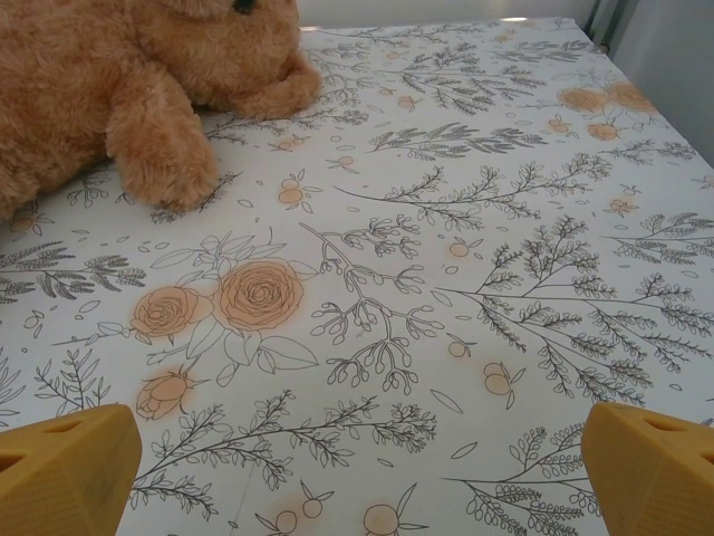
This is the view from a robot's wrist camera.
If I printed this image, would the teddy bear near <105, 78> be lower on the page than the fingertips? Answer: No.
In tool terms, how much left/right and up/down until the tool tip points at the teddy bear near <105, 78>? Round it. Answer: Left 13 cm and up 6 cm.
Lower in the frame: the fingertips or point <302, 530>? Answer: Point <302, 530>.
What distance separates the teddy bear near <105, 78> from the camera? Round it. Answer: 22 cm.
